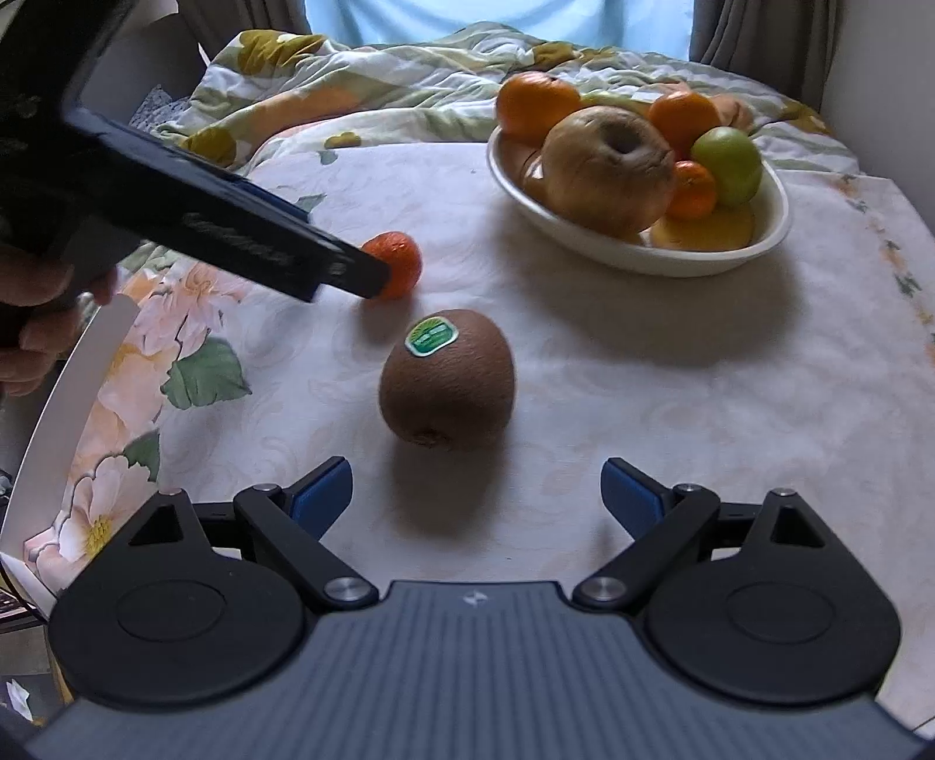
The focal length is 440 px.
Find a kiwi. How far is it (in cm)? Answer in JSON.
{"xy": [446, 391], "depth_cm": 15.0}
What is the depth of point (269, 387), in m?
0.201
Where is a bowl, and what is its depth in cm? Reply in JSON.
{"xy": [508, 159], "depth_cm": 24.9}
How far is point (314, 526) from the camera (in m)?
0.103
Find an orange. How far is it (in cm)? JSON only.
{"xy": [533, 101], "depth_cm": 22.2}
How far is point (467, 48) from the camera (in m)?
0.926
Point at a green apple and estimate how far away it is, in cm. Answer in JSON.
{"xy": [725, 151], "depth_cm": 21.5}
